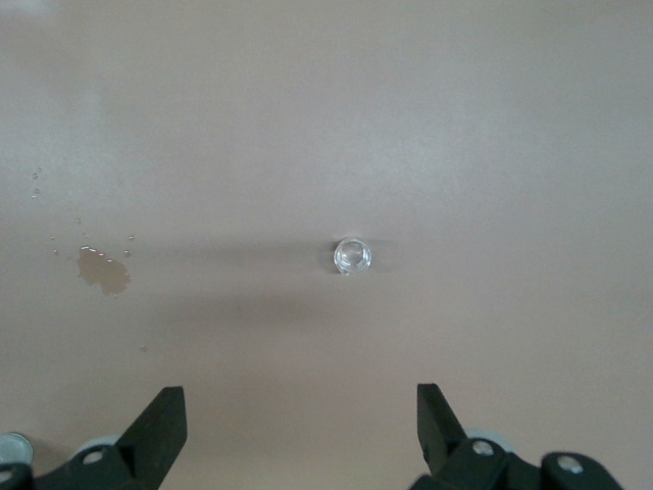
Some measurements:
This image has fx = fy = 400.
How long does the spill seen at x=98, y=270 measure from end to end (cm)? Digits only.
8.6
Report the depth value at the spill seen at x=98, y=270. Answer in cm. Digits only.
61.5
